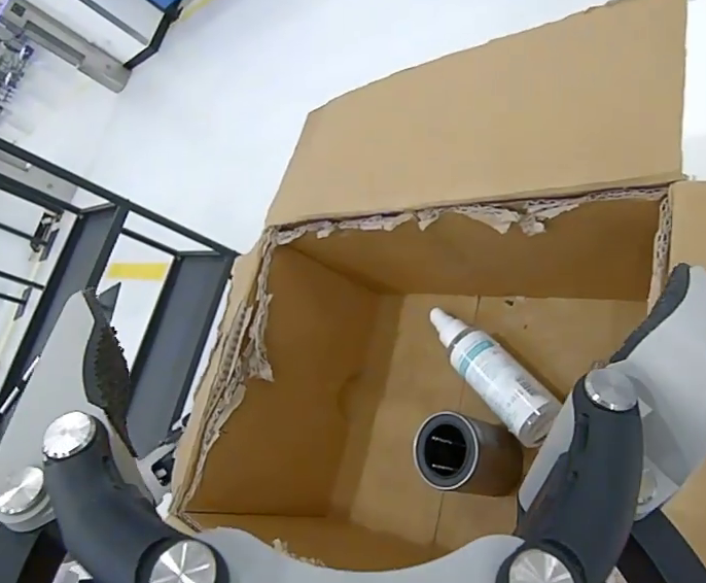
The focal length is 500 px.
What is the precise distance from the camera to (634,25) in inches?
9.52

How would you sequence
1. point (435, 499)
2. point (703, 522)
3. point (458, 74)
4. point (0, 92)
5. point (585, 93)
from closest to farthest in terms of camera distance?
point (703, 522) → point (585, 93) → point (458, 74) → point (435, 499) → point (0, 92)

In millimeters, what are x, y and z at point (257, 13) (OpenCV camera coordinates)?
(-617, -1719, 3013)

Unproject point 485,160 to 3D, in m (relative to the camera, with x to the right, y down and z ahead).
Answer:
(0.077, -0.076, 0.285)

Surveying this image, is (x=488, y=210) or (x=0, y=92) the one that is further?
(x=0, y=92)

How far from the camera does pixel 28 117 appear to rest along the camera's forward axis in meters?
4.49

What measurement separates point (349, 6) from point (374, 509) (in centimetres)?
237.5

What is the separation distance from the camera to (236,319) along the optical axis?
0.41 metres

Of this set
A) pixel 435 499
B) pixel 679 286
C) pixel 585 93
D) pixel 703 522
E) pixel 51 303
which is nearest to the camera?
pixel 679 286

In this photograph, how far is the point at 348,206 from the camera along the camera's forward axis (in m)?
0.36

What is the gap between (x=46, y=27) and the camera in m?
4.14

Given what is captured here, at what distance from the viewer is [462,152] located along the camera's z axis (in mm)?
300

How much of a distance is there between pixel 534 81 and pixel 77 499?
0.29m

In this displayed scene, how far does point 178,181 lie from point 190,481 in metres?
2.72

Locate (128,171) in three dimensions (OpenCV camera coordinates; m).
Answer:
(-1.552, -0.804, 3.456)

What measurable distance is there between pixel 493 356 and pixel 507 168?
6.31 inches

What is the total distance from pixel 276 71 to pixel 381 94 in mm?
2418

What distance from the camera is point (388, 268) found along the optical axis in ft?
1.40

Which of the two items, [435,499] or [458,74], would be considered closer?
[458,74]

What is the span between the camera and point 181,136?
3091 millimetres

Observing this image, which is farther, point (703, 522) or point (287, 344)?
point (287, 344)

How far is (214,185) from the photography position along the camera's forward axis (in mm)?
2539

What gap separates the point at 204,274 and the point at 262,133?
1.08 meters
